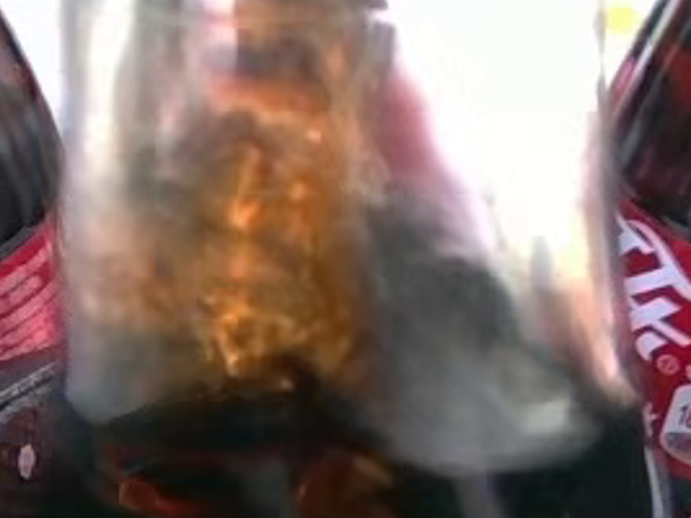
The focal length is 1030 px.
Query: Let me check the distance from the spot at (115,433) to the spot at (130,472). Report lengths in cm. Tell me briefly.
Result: About 0.3cm, straight-line.
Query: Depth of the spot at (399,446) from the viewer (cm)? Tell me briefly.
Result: Approximately 6.4cm.
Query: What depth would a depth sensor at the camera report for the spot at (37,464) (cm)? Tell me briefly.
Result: About 7.6cm.
